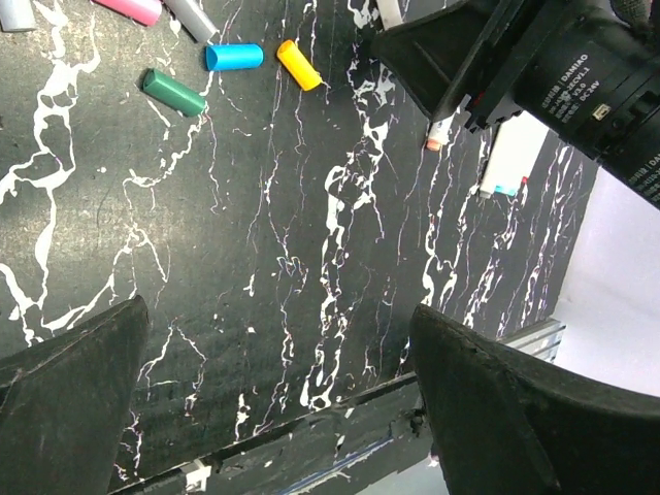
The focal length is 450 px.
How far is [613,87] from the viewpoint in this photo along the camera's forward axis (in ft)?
0.742

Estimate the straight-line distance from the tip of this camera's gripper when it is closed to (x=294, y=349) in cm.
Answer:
21.0

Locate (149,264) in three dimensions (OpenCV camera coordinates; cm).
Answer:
(-10.3, 1.0, 24.4)

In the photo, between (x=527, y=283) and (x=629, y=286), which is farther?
(x=629, y=286)

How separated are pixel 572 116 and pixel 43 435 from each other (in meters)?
0.261

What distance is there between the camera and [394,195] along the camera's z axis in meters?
0.379

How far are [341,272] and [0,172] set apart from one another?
0.243m

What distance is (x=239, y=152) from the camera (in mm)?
264

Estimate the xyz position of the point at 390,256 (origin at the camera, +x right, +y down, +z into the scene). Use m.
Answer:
(0.052, 0.008, 0.400)

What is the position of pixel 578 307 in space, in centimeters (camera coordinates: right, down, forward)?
(39.7, 9.8, 76.0)

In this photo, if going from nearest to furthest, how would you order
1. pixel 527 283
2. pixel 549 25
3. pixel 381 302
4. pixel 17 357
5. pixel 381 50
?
pixel 17 357, pixel 549 25, pixel 381 50, pixel 381 302, pixel 527 283

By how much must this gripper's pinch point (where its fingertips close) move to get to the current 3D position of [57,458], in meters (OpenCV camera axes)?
(-0.037, 0.023, -0.064)

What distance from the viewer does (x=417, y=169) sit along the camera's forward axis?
389 mm

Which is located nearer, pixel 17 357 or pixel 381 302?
pixel 17 357

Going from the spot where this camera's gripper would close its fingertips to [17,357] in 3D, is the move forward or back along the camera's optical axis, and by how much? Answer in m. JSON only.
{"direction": "back", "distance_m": 0.060}

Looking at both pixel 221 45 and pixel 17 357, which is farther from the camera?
pixel 221 45

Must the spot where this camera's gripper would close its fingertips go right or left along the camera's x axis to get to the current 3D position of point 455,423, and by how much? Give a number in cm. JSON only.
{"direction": "right", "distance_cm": 4.9}

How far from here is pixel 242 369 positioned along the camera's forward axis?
1.041 feet

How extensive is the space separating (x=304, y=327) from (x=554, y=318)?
57.7 cm

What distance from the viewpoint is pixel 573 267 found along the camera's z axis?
0.741 meters

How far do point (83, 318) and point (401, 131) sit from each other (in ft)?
0.871

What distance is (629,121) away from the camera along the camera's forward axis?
226mm

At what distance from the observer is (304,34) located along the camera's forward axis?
0.893 feet

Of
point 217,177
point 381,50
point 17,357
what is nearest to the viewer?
point 17,357

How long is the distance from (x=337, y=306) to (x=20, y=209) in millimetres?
242

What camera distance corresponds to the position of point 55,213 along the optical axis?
0.202 metres

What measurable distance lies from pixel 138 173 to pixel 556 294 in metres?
0.683
